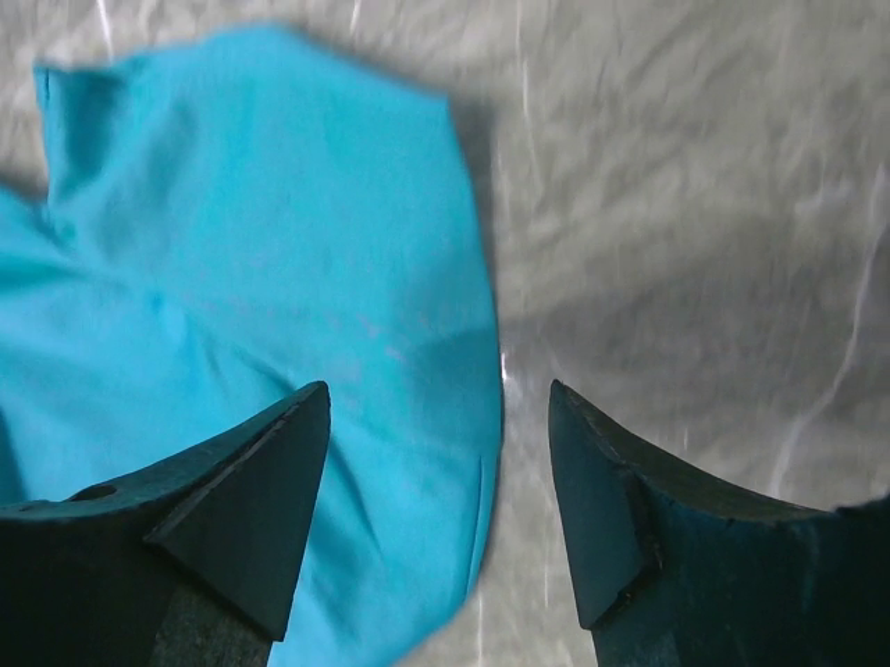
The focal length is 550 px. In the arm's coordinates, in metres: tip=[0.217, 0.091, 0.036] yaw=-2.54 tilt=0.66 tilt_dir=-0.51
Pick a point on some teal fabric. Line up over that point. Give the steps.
Teal fabric: at (255, 228)
Spot straight below the gripper: (467, 365)
Offset right in the image ≈ -0.070 m
Offset up in the image ≈ 0.041 m
Image right, in the arm's axes = (cos(yaw), sin(yaw)) = (cos(-2.54), sin(-2.54)) = (-0.824, -0.566)
Image up, in the arm's axes = (-sin(yaw), cos(yaw)) = (0.566, -0.824)
Move = offset right · image right + offset up · image up = -0.070 · (-0.824, -0.566) + 0.041 · (0.566, -0.824) = (0.081, 0.006) m
Goal = tip + move = (0.217, 0.091) + (0.081, 0.006) = (0.298, 0.097) m
Length of the move = √(0.081² + 0.006²) = 0.081 m
Lined up to begin with (within 0.02 m)? 0.081 ≥ 0.02, so no
